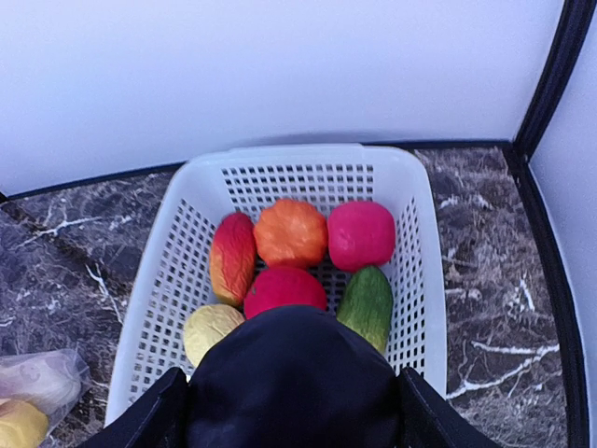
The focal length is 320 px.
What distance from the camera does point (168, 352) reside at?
28.2cm

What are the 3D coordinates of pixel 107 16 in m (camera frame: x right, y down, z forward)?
(-0.226, -0.259, 0.294)

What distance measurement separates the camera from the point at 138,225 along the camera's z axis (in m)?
0.450

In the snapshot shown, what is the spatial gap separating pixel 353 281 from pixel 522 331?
213 mm

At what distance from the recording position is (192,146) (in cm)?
49.7

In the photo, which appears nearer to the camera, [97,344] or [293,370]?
[293,370]

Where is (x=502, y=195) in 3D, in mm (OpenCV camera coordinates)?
(288, -39, 366)

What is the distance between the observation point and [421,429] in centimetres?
7.0

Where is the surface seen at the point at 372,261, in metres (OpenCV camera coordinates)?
(0.079, 0.035, 0.297)

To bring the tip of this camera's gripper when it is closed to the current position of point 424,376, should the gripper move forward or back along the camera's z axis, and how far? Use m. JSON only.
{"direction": "forward", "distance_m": 0.105}

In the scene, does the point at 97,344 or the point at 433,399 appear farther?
the point at 97,344

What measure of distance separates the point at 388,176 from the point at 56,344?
0.512 metres

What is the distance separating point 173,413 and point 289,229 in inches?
9.67

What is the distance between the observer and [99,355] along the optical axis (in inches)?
13.86

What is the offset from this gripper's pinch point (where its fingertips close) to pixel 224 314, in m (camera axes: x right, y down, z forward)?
(-0.062, 0.032, 0.194)

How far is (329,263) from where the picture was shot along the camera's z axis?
1.181ft

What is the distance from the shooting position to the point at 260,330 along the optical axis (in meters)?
0.096

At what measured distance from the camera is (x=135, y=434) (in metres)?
0.056

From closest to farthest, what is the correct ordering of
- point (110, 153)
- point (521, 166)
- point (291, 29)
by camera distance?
point (291, 29), point (521, 166), point (110, 153)

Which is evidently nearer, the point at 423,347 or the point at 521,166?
the point at 423,347

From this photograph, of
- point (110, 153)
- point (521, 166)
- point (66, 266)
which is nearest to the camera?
point (521, 166)

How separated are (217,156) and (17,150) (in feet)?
1.710

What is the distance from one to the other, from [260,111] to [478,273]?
35.6cm

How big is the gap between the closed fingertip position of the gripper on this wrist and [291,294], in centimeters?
18.4

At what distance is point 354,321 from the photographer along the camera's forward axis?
25.8cm

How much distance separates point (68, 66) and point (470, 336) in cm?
62.7

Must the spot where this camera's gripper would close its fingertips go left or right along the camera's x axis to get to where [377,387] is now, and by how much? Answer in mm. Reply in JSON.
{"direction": "right", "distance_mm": 26}
